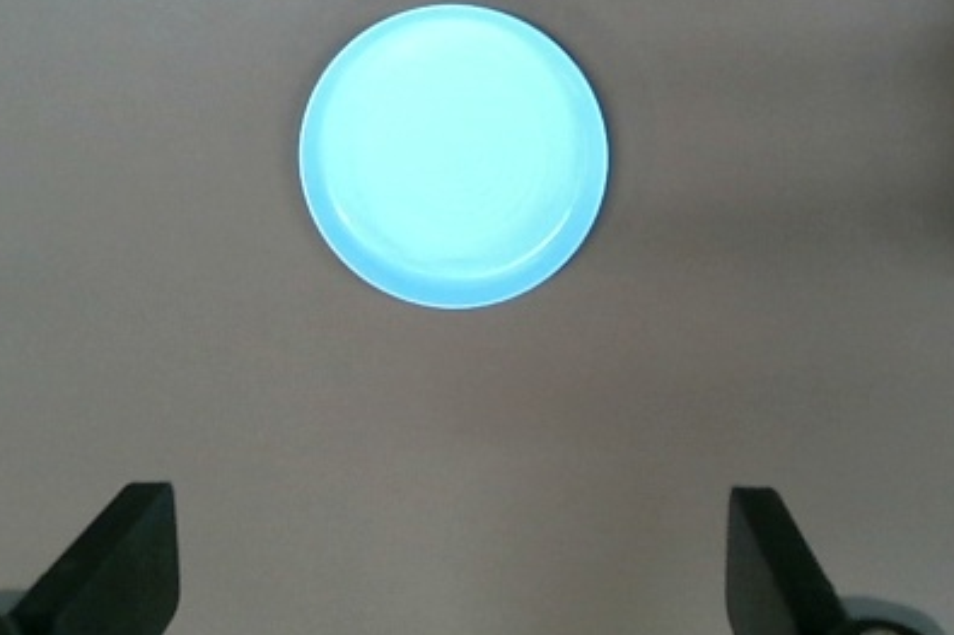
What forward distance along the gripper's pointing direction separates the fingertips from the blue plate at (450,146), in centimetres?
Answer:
42 cm.
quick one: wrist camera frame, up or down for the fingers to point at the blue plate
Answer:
Up.
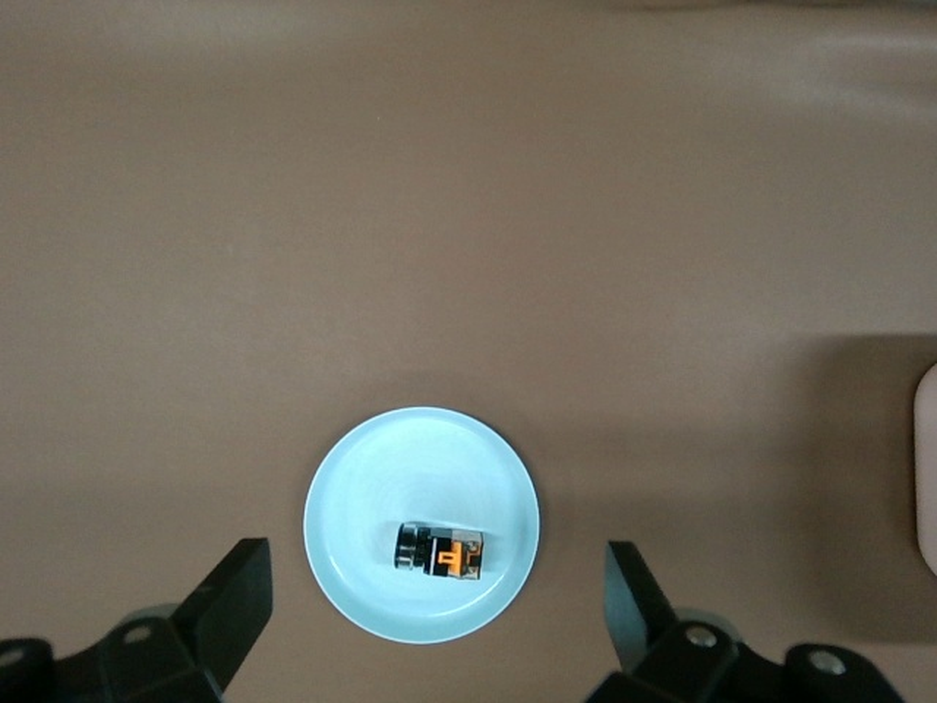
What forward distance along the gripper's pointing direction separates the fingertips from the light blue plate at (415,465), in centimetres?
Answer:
30 cm.
